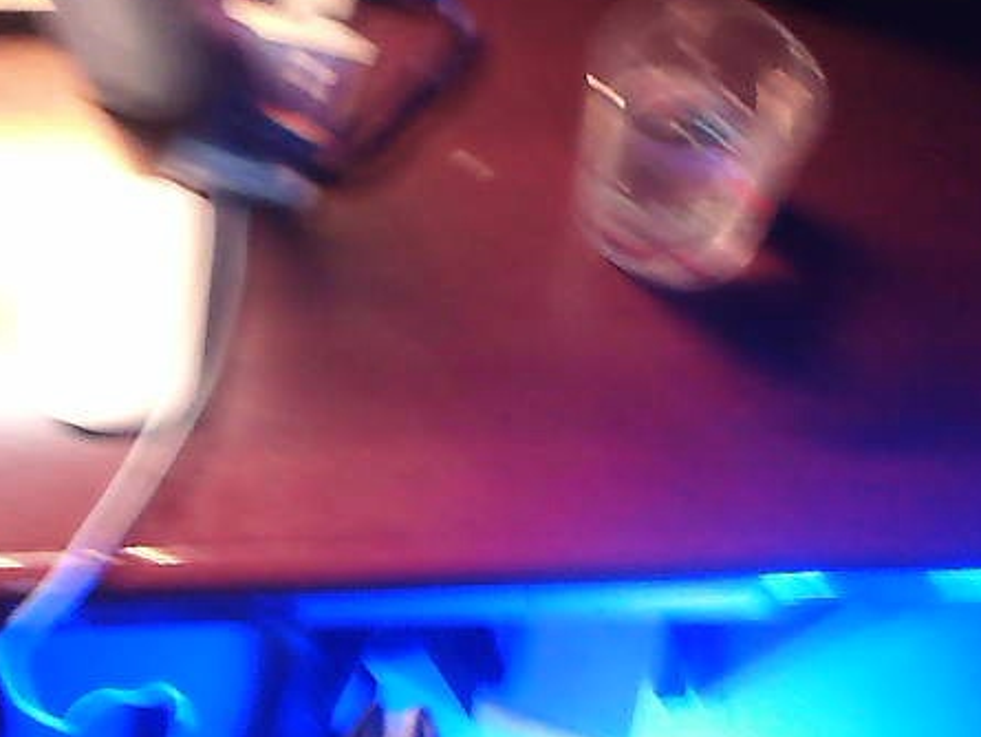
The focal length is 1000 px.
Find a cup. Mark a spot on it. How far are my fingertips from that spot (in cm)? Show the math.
Where the fingertips would meet: pixel (397, 724), depth ≈ 9.5 cm
Cup: pixel (704, 100), depth ≈ 40.7 cm
Forward = object depth - fingertip depth = 40.7 - 9.5 = 31.2 cm
Right of the fingertips ≈ 9.4 cm
Down from the fingertips ≈ -12.8 cm
Straight-line distance = √(forward² + right² + down²) = √(31.2² + 9.4² + (-12.8)²) = 35.0 cm
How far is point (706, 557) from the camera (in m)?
0.37
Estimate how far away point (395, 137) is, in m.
0.46
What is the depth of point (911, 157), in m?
0.46
